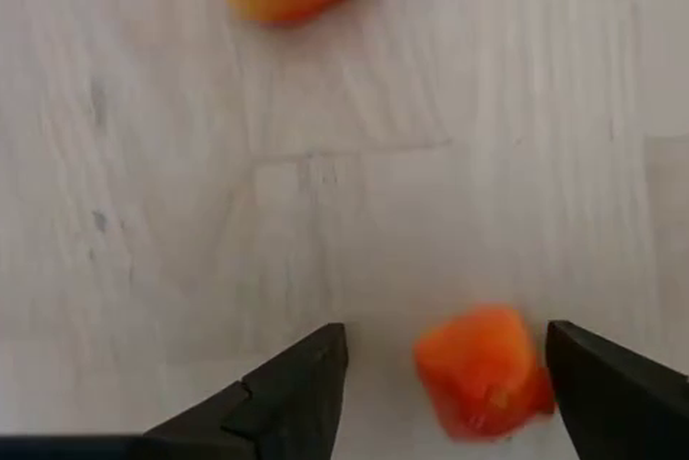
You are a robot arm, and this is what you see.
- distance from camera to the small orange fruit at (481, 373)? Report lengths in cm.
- Maybe 9.3 cm.
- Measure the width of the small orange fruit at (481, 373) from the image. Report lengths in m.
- 0.023 m or so.
